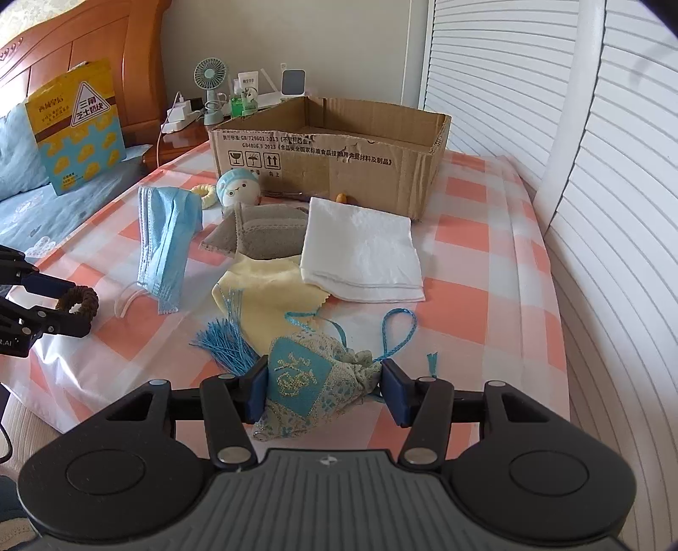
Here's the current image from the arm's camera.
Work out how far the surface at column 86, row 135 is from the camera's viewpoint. roughly 54.8 centimetres
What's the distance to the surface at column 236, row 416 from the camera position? roughly 7.7 centimetres
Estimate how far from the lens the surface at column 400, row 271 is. roughly 24.6 centimetres
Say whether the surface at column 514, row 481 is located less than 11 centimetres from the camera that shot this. yes
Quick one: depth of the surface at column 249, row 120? roughly 37.3 centimetres
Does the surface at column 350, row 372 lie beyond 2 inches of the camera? yes
